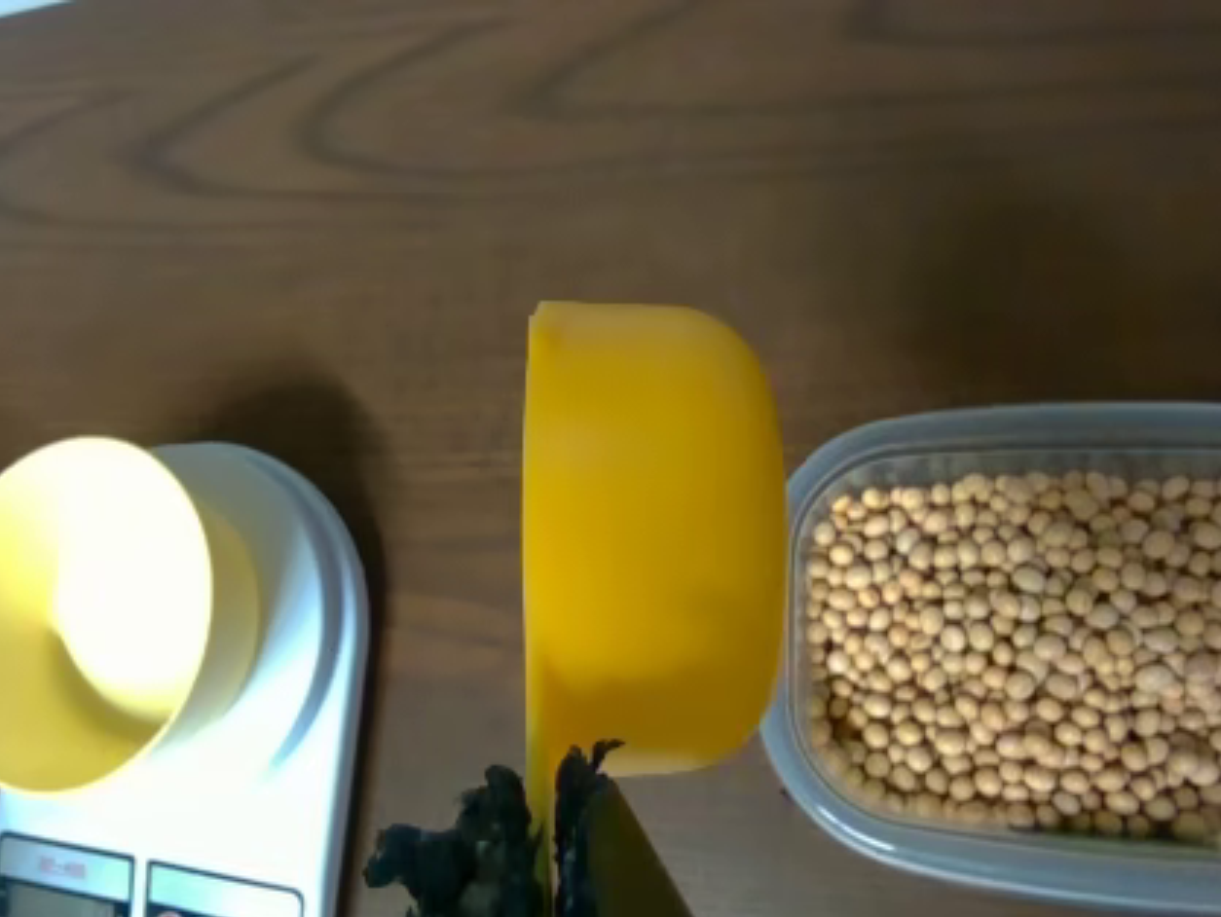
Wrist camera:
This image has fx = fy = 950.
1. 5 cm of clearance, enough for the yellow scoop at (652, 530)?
Yes
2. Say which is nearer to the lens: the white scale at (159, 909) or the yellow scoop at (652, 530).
The yellow scoop
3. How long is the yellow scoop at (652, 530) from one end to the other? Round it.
About 6 cm
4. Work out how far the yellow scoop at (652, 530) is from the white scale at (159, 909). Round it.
About 32 cm
